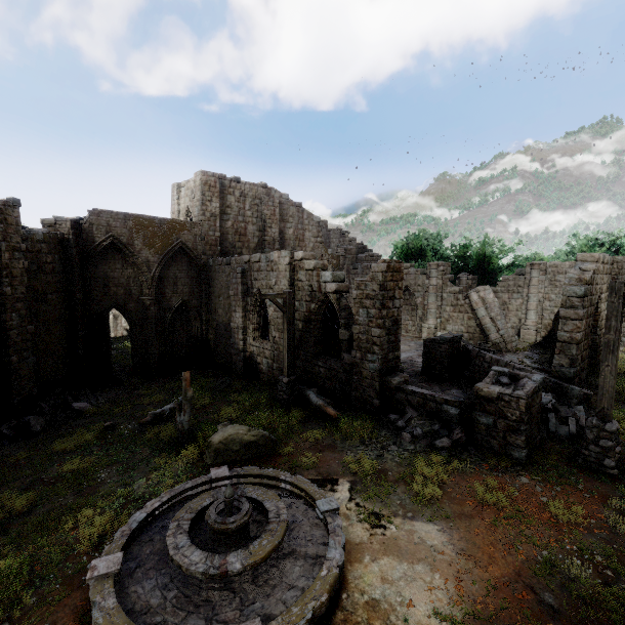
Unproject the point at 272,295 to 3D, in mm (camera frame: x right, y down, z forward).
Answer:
(-1564, -671, 12761)

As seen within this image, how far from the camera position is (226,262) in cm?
2068

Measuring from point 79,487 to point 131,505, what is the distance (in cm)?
219

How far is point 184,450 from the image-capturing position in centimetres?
983

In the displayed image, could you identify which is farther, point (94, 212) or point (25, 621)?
point (94, 212)

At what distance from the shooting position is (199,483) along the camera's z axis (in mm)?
7394

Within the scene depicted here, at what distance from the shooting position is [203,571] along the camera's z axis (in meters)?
4.92

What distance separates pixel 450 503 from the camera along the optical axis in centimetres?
716

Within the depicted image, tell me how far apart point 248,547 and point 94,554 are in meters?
3.28

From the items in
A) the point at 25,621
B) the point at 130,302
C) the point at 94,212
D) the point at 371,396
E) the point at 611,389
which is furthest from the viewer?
the point at 130,302

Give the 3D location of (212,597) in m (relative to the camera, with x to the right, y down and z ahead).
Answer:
(-1.49, 4.25, 4.92)

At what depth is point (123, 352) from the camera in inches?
1125

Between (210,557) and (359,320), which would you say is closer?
(210,557)

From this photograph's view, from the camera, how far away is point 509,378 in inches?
379

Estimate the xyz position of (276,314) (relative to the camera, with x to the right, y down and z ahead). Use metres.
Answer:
(-1.81, 0.06, 16.47)

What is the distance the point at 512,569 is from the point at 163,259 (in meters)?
21.5

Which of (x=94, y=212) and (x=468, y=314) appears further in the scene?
(x=468, y=314)

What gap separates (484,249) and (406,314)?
11047 mm

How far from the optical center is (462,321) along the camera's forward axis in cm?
2406

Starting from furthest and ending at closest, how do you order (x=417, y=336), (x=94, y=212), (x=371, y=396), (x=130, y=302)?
(x=417, y=336) > (x=130, y=302) > (x=94, y=212) > (x=371, y=396)

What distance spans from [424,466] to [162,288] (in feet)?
62.1

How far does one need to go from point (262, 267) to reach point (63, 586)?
14114 mm

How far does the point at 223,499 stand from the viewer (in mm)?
6117
